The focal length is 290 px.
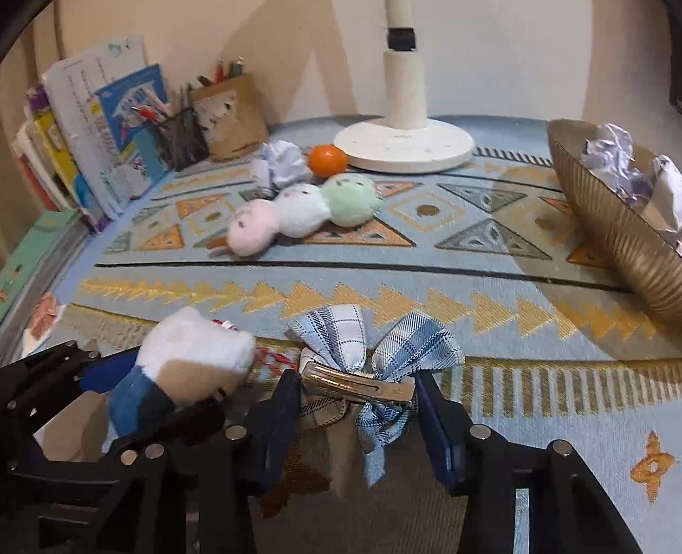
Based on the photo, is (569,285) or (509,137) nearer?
(569,285)

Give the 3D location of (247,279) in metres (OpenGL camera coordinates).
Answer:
(-0.062, -0.001, -0.185)

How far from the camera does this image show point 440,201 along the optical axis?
8.43 inches

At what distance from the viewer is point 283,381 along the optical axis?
0.340ft

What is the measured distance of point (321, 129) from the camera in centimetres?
38.2

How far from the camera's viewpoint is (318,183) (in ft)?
0.832

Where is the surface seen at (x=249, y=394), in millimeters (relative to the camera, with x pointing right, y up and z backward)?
(-46, -57, -128)

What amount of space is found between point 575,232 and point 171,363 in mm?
277

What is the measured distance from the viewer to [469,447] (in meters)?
0.065

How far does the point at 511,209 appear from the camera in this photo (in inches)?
7.80

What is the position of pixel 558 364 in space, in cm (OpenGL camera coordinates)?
(11.0, -4.2, -10.9)

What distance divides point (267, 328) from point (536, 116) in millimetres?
432

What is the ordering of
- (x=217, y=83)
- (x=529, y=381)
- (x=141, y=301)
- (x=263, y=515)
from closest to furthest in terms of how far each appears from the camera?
1. (x=263, y=515)
2. (x=529, y=381)
3. (x=141, y=301)
4. (x=217, y=83)

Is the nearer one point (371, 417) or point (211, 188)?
point (371, 417)

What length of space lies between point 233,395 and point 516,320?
15.4cm

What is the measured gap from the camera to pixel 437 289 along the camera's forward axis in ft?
0.510

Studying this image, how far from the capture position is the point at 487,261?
6.44 inches

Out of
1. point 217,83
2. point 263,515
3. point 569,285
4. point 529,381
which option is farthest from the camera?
point 217,83

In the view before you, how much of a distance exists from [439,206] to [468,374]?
13.8 centimetres

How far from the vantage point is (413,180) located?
24.2 centimetres

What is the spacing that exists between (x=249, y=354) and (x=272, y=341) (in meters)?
0.032

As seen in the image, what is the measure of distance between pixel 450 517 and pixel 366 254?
0.504 ft

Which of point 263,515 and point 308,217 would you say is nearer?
point 263,515
